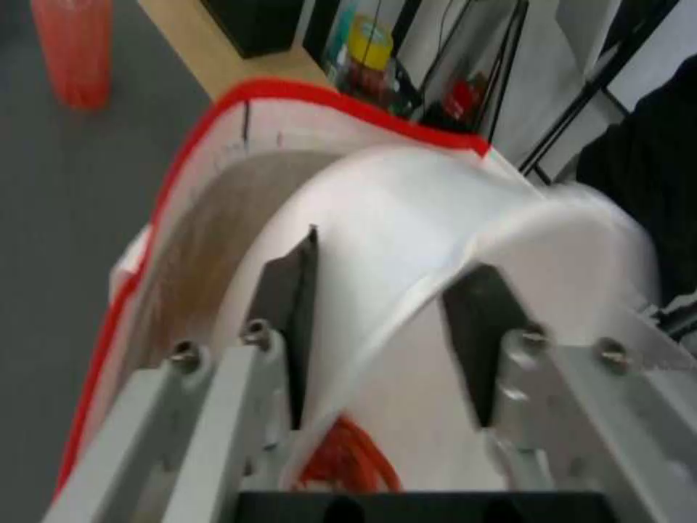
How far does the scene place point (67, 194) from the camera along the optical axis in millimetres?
392

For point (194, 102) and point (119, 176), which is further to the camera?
point (194, 102)

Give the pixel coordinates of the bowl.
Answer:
(406, 217)

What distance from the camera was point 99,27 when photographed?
0.387m

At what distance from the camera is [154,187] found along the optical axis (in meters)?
0.442

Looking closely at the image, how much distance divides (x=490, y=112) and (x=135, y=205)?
2440mm

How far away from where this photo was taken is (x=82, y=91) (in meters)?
0.424

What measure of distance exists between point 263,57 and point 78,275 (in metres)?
0.440

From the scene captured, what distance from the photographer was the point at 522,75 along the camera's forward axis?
2.401m

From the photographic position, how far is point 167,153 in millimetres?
471

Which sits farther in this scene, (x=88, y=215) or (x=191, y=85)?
(x=191, y=85)

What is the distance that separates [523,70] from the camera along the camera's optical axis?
2.391 m

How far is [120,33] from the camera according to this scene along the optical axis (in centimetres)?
52.4

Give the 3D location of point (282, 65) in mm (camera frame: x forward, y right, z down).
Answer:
(677, -128, -281)

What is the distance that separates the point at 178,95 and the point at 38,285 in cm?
27.5

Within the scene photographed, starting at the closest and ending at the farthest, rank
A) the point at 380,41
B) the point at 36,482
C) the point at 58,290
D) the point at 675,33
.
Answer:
the point at 36,482, the point at 58,290, the point at 380,41, the point at 675,33

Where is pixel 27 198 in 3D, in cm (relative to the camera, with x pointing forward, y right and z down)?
(37.2, -34.0, -4.9)
